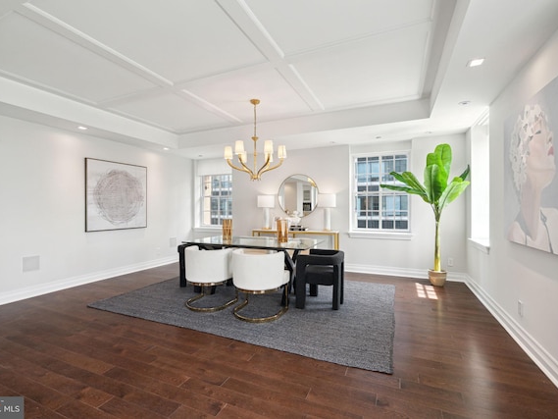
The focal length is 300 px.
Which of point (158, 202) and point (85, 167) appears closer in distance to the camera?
point (85, 167)

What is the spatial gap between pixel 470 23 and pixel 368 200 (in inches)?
158

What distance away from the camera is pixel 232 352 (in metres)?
2.53

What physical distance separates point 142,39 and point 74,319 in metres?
3.01

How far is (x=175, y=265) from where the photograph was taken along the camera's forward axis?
625cm

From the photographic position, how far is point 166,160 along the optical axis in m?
6.49

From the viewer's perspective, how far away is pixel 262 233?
6.15m

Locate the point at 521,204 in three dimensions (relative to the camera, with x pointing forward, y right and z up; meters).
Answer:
(2.59, 2.06, 0.04)

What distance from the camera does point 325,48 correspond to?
281 cm

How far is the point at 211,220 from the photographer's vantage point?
7513mm

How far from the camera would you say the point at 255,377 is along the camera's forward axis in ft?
7.10

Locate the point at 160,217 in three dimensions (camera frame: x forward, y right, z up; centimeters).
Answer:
(635, -259, -17)

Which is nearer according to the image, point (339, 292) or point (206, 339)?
point (206, 339)

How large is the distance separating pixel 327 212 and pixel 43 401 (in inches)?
187

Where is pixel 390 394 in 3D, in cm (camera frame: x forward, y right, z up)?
(197, 74, -122)

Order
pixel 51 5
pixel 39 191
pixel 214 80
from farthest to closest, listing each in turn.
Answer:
1. pixel 39 191
2. pixel 214 80
3. pixel 51 5

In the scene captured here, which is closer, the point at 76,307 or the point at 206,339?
the point at 206,339

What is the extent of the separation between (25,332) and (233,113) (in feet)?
12.3

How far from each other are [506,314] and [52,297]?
5.53 m

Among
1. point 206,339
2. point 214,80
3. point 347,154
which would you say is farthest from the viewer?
point 347,154

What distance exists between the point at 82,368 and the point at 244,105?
11.8 feet

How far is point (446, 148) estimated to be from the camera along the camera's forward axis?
174 inches

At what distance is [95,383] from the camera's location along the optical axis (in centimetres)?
206
